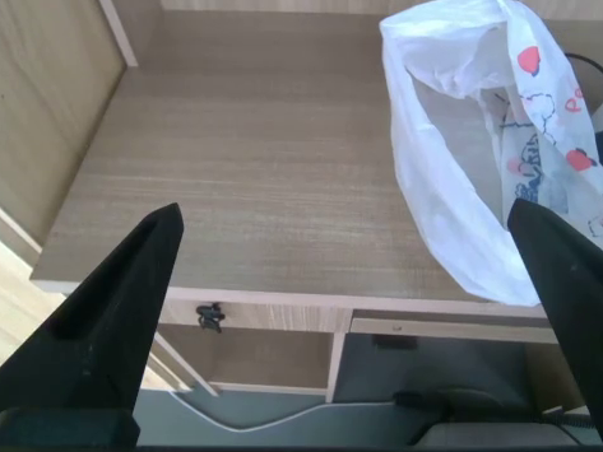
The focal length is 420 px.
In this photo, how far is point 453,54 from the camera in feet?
1.65

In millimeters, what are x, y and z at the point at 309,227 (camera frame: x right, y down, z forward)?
(8, 2, 443)

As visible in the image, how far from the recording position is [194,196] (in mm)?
468

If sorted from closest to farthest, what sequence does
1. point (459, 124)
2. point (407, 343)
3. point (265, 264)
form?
1. point (265, 264)
2. point (459, 124)
3. point (407, 343)

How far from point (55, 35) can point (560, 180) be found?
558mm

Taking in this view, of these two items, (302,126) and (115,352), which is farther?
(302,126)

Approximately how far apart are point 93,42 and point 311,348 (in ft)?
2.41

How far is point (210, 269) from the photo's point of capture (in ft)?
1.36

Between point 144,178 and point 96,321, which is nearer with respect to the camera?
point 96,321

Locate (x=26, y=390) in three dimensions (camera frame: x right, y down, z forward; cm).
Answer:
(-4.5, 2.7, 6.9)

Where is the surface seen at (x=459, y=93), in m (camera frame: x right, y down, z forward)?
(0.199, -0.167, 0.540)

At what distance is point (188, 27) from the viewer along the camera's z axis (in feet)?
2.13

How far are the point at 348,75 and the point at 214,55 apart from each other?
0.632ft

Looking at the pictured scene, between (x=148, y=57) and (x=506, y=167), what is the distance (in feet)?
1.63

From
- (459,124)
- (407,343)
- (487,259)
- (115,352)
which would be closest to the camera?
(115,352)

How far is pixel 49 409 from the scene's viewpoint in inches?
2.61

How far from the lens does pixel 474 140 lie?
509mm

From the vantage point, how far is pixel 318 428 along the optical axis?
1.00m

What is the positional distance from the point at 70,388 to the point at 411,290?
36.2cm

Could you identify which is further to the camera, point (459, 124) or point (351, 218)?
point (459, 124)

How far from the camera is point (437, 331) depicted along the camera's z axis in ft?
1.70

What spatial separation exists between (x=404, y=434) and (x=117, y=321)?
1.06 meters

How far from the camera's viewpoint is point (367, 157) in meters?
0.50
